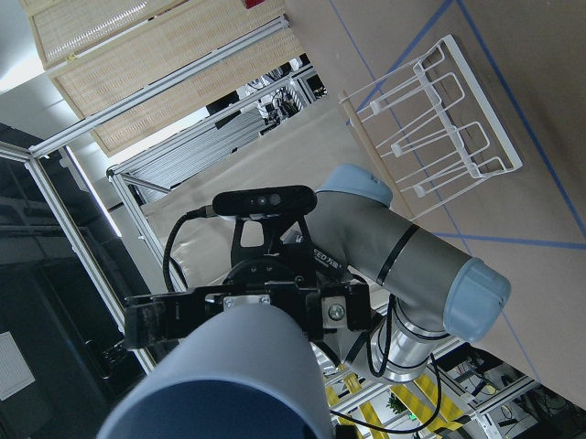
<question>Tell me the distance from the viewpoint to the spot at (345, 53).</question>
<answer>roughly 1.049 meters</answer>
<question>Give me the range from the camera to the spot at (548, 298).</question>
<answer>roughly 0.762 meters</answer>
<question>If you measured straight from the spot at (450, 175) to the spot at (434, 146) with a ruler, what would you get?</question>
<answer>roughly 0.068 meters</answer>
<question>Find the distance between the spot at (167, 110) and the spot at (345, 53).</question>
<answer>roughly 1.001 meters</answer>
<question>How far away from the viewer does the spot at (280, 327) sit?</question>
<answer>roughly 0.174 meters</answer>
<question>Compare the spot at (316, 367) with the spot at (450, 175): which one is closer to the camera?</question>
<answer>the spot at (316, 367)</answer>
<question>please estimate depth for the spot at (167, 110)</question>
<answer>roughly 1.795 meters</answer>
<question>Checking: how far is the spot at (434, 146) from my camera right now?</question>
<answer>roughly 0.873 meters</answer>
